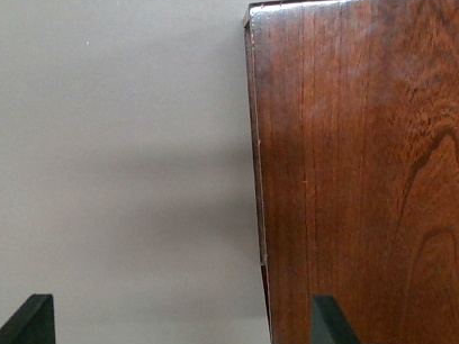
What's the lateral misalignment of the glossy dark-brown wooden box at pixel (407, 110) relative to the jaws, in cm? Round it. Answer: 17 centimetres right
Looking at this photo, what's the depth of the glossy dark-brown wooden box, in cm? Round it. Answer: 36 centimetres
